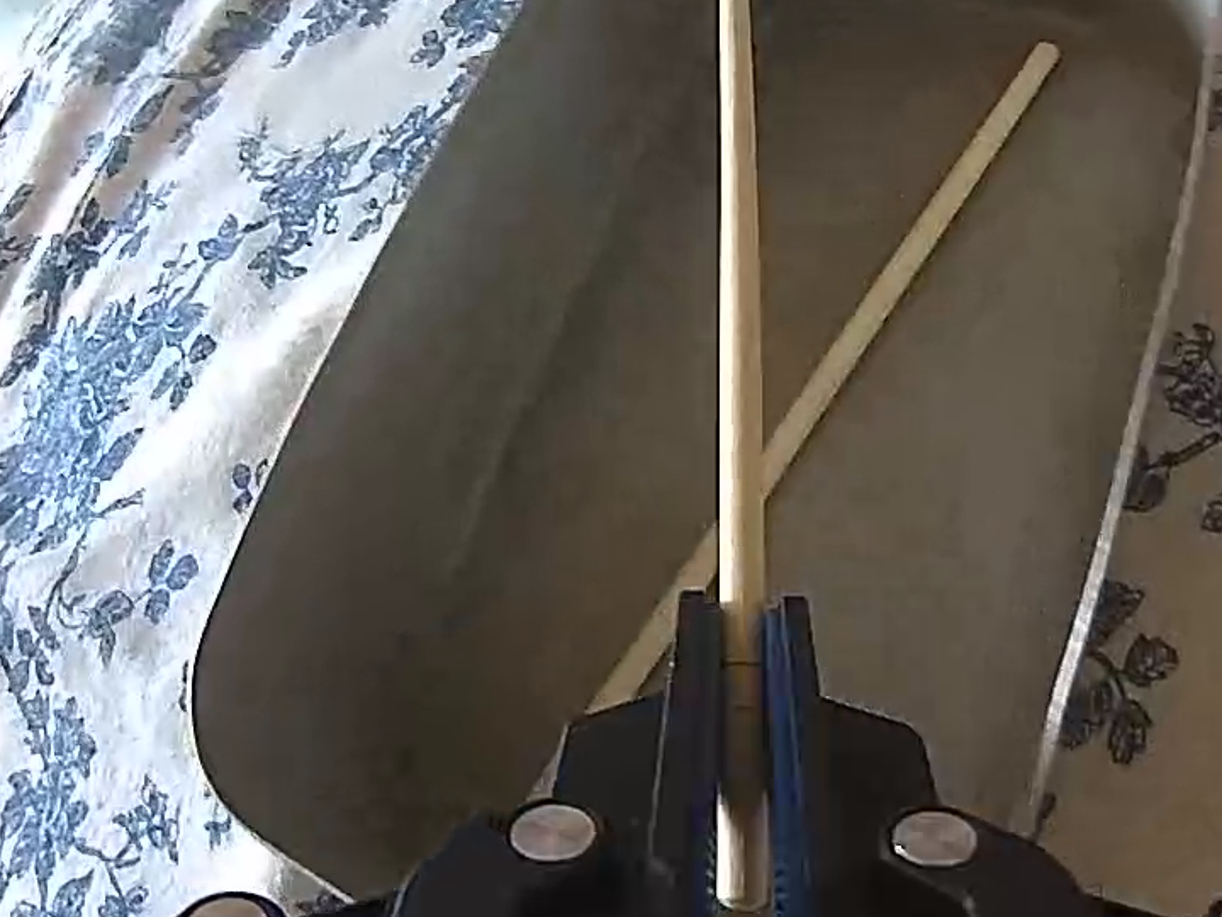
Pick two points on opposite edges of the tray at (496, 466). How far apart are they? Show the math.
Actual size ≈ 13.4 cm
Opposite edges: (373, 265), (1128, 466)
Size in the image = sqrt((1128 - 373)^2 + (466 - 265)^2) = 781 px
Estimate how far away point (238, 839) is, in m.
0.183
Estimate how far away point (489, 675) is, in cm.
18.6
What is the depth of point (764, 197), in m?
0.215
